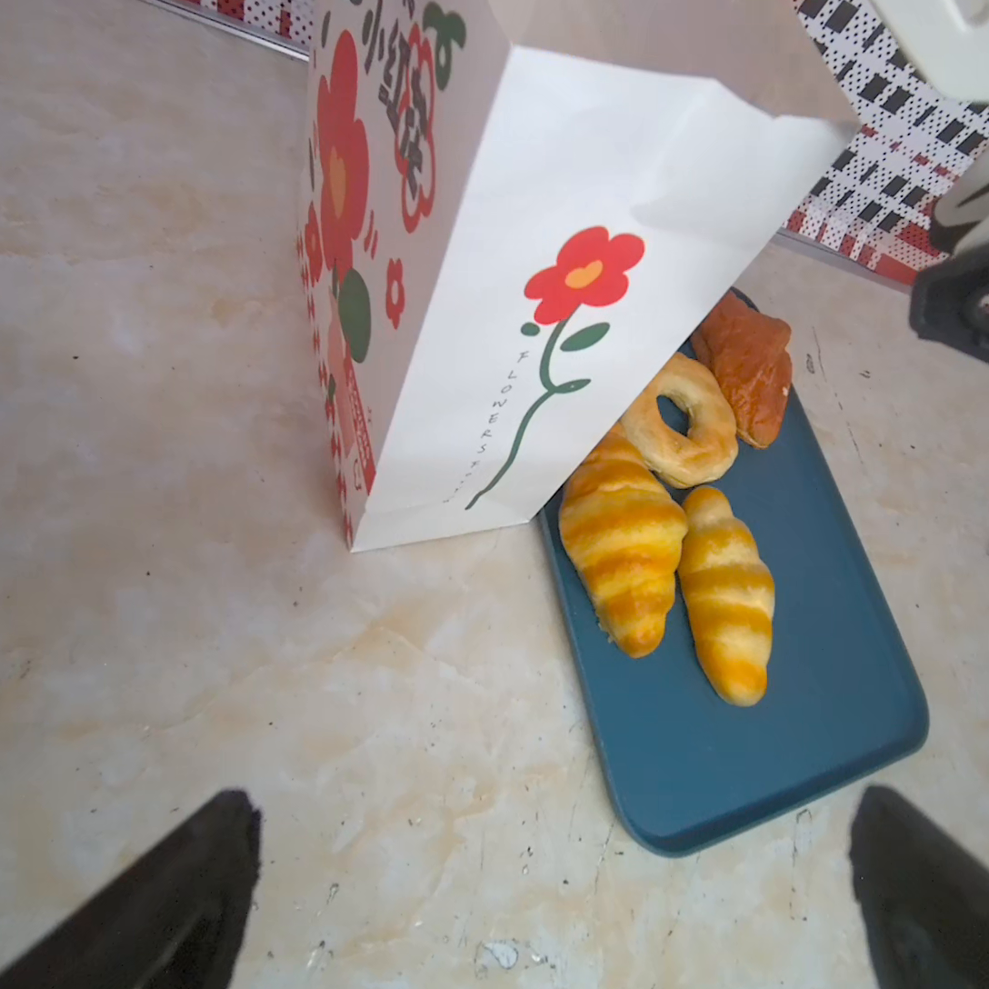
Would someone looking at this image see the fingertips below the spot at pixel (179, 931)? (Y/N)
N.
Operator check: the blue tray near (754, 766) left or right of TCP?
The blue tray near (754, 766)? right.
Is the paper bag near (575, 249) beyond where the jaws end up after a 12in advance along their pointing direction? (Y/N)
N.
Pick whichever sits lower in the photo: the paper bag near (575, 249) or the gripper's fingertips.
The gripper's fingertips are lower in the photo.
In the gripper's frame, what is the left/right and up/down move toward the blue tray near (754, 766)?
Move the gripper 4.9in right and 9.1in down.
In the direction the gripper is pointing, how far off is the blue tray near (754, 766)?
Still 7.9in.
